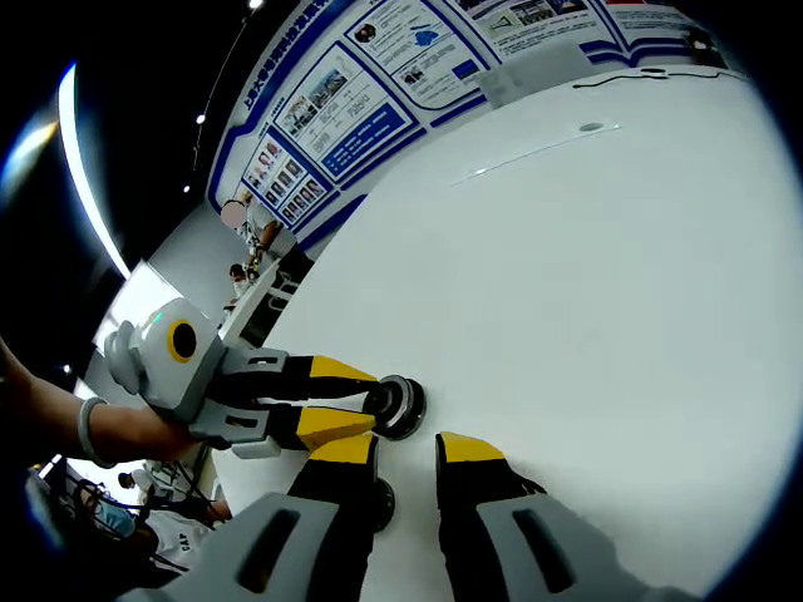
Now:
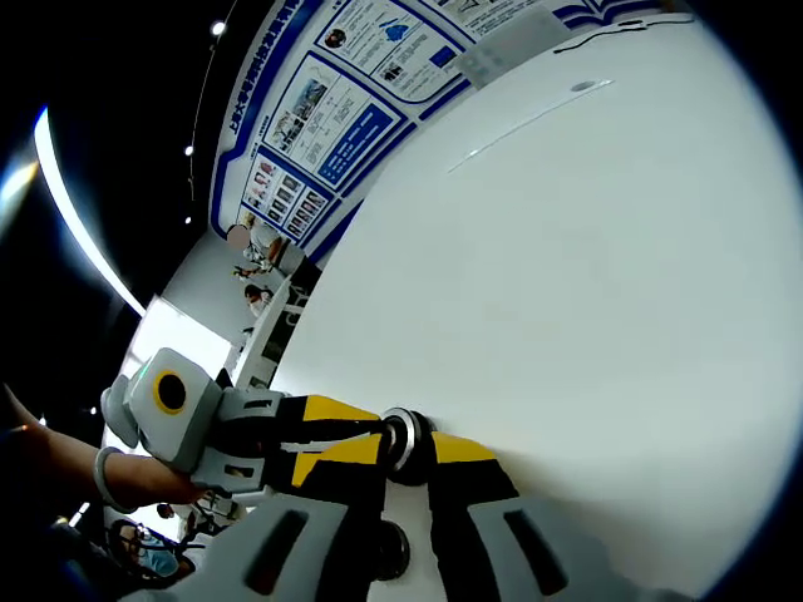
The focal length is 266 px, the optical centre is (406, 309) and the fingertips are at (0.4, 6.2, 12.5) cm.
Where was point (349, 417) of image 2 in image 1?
[352, 376]
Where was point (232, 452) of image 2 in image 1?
[235, 404]
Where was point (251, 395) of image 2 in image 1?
[255, 352]
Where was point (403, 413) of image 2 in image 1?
[400, 380]
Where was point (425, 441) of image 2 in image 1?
[417, 405]
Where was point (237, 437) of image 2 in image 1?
[240, 390]
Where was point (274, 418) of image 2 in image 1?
[280, 373]
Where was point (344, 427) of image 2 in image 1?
[347, 385]
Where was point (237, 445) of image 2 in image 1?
[240, 398]
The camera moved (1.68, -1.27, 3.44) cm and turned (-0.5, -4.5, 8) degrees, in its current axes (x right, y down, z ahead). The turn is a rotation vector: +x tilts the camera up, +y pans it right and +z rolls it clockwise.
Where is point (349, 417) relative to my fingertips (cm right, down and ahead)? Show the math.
Same point in image 1: (352, 376)
Lens distortion: too large to triangulate
Depth ~ 14.0 cm
Right of the camera ~ -3.2 cm
Down from the camera ~ 6.1 cm
From the fingertips = (right, down, depth) - fingertips = (-3.2, 6.1, 14.0) - (0.4, 6.2, 12.5) = (-3.6, -0.1, 1.5) cm
Between the fingers? maybe
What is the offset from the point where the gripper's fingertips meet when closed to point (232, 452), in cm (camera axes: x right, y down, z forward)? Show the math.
Same point in image 1: (235, 404)
Lens distortion: too large to triangulate
Depth ~ 13.1 cm
Right of the camera ~ -11.6 cm
Down from the camera ~ 9.6 cm
From the fingertips = (right, down, depth) - fingertips = (-11.6, 9.6, 13.1) - (0.4, 6.2, 12.5) = (-12.0, 3.4, 0.6) cm
Between the fingers? no
